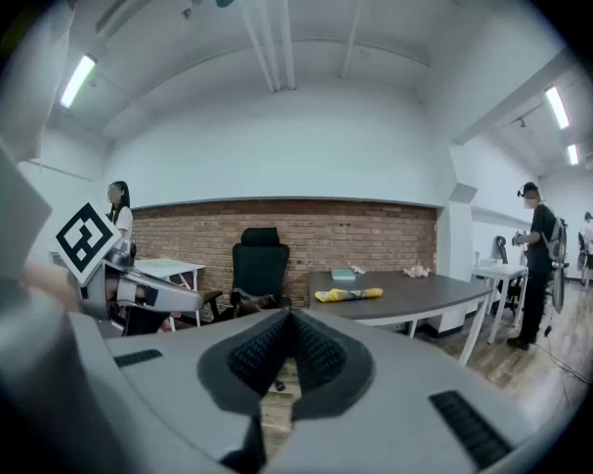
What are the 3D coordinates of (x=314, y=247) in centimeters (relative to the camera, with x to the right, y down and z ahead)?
(16.2, 9.9, 134.6)

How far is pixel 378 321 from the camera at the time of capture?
20.17 inches

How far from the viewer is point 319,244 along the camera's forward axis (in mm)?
1343

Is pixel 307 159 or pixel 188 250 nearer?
pixel 307 159

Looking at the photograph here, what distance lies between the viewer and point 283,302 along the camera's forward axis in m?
0.924

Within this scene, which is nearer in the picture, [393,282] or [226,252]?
[393,282]

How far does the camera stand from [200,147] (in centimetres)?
130.9

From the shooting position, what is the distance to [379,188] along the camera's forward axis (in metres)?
1.204

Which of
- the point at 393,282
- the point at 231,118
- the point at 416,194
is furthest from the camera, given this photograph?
the point at 231,118

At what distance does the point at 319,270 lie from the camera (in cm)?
133.6

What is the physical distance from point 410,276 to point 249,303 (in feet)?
4.412

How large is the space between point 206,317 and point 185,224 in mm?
1117

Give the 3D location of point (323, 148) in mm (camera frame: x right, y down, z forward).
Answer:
(258, -830, 1238)

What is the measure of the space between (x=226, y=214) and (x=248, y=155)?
62.5cm

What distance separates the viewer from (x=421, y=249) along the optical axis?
1295mm

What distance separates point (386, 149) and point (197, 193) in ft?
6.428

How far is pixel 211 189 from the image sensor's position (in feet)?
4.212

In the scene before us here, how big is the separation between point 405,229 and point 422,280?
0.580 m

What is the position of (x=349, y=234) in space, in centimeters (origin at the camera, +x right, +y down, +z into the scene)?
(49.4, -2.7, 133.4)

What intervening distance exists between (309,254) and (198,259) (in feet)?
3.855

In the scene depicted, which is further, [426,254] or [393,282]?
[426,254]

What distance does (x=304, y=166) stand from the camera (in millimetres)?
1241

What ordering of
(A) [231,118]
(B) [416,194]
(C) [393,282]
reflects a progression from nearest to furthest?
(C) [393,282], (B) [416,194], (A) [231,118]
